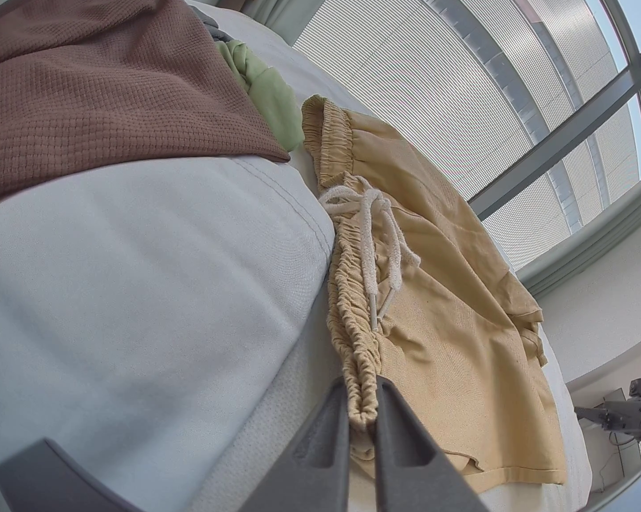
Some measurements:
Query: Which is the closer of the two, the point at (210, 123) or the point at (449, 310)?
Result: the point at (210, 123)
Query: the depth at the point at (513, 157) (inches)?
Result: 39.0 inches
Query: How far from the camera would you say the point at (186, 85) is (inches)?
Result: 3.9 inches
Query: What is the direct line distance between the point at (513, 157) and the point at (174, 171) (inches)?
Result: 62.2 inches
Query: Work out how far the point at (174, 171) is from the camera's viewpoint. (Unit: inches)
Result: 2.9 inches
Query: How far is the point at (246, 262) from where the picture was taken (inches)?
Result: 3.2 inches
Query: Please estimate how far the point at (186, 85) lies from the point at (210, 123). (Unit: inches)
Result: 1.5 inches
